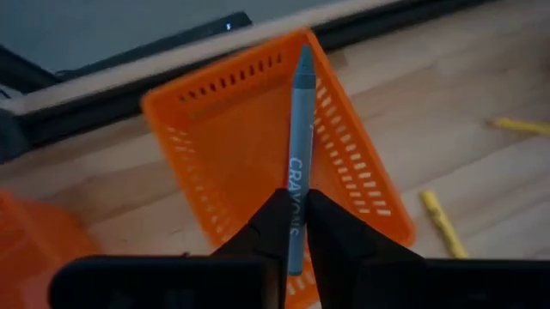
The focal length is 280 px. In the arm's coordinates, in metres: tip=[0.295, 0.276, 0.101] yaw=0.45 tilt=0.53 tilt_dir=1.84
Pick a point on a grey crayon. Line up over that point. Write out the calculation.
Grey crayon: pixel (299, 147)
Going straight down, the gripper lands at: (275, 204)
Offset right in the picture ≈ -0.005 m (measured parallel to the ground, though from here the point appears right of the landing spot)
Offset up in the picture ≈ 0.020 m
Picture right, in the arm's axes = (cos(yaw), sin(yaw)) = (cos(0.45), sin(0.45)) = (0.900, 0.435)
Picture up, in the arm's axes = (-sin(yaw), cos(yaw)) = (-0.435, 0.900)
Move = offset right · picture right + offset up · picture up = -0.005 · (0.900, 0.435) + 0.020 · (-0.435, 0.900) = (-0.013, 0.016) m
New position = tip + move = (0.295, 0.276) + (-0.013, 0.016) = (0.282, 0.292) m
Distance to move = √((-0.013)² + 0.016²) = 0.021 m
Lined up before the move (within 0.02 m)? 0.021 ≥ 0.02, so no
